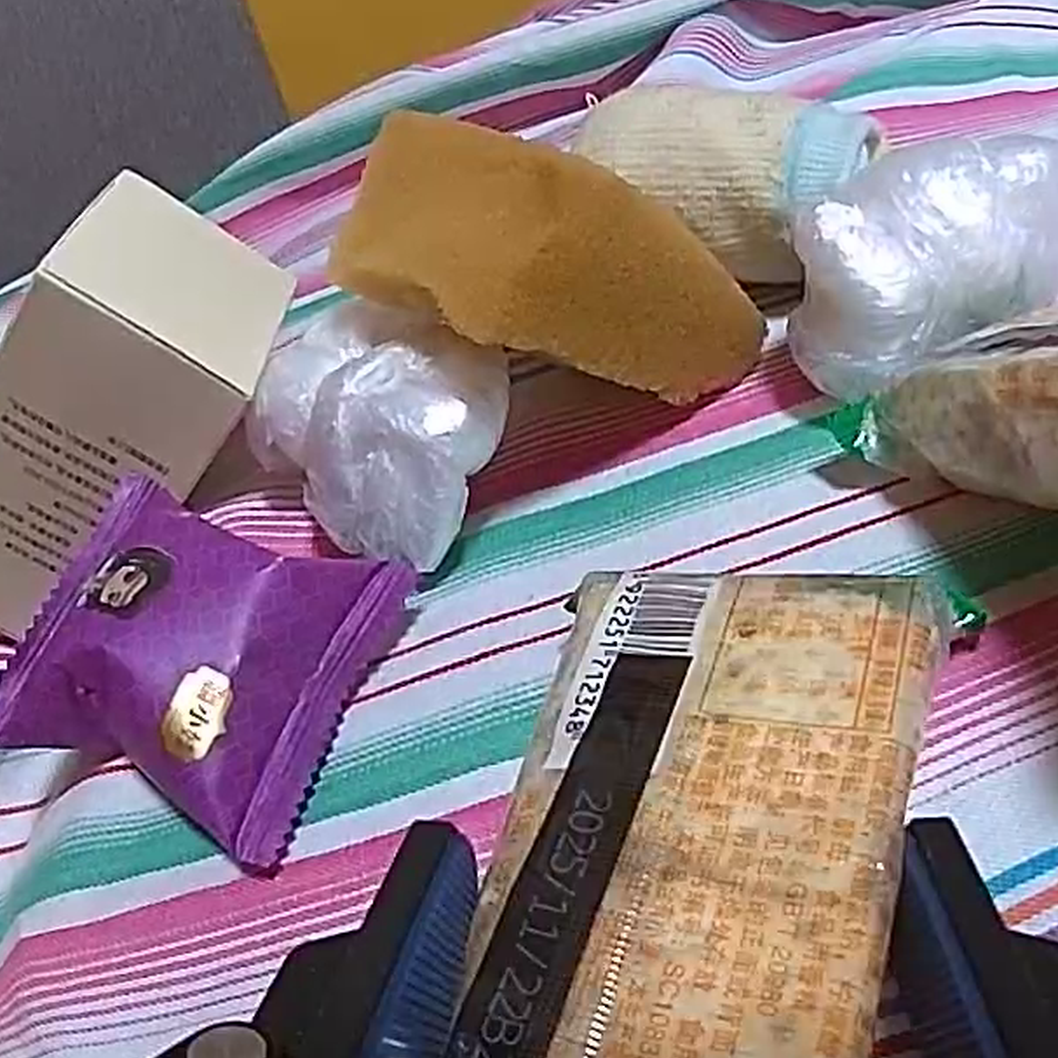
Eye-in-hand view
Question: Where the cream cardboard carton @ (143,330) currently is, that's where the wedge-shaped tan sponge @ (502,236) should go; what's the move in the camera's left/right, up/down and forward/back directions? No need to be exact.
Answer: Left by 7 cm, down by 1 cm and forward by 1 cm.

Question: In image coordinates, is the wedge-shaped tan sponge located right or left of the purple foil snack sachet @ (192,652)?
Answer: Right.

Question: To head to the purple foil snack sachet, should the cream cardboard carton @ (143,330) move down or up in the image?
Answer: Down.

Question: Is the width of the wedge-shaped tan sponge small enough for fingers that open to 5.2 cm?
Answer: Yes.

